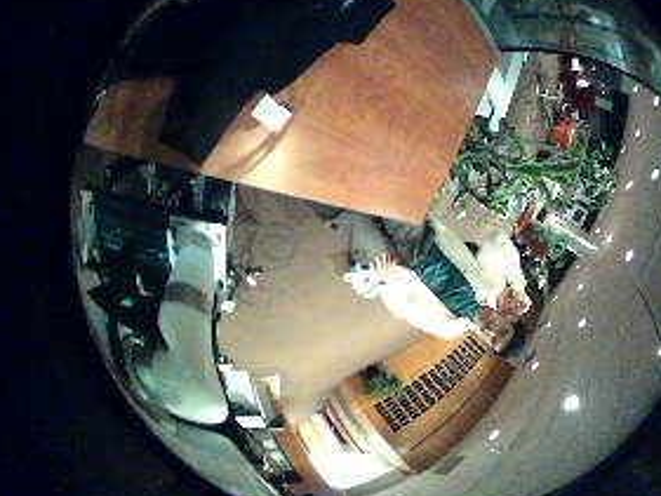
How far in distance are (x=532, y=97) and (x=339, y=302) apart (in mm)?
4338

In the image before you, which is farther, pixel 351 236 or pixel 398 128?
pixel 351 236

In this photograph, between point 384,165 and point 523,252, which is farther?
point 523,252

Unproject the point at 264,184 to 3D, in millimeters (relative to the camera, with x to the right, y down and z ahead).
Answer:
(-112, -98, 282)

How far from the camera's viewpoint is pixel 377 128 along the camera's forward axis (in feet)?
0.875

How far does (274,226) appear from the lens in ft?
3.856

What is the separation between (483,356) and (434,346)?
155.1cm

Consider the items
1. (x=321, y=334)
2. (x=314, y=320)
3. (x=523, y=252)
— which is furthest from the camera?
(x=523, y=252)

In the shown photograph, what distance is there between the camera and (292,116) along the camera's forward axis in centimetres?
22.8

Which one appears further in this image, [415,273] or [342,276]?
[342,276]

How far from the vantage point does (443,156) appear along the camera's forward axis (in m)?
0.339

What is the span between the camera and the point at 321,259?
146.2 cm

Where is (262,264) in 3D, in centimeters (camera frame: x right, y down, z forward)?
(-49.5, 12.6, 131.3)

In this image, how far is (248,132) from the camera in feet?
0.744

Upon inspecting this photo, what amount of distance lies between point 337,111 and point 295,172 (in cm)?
12.3

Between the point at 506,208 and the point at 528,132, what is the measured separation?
9.871 ft

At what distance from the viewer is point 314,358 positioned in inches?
97.75

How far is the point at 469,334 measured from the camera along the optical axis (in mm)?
3746

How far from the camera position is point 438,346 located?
3840 millimetres

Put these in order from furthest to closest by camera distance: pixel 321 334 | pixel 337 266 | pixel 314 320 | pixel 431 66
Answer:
pixel 321 334, pixel 314 320, pixel 337 266, pixel 431 66

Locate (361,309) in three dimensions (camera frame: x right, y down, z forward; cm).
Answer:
(33.5, 74.3, 210.8)

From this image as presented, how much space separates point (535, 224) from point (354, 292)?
4.473 meters

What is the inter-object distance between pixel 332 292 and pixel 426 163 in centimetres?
155.5
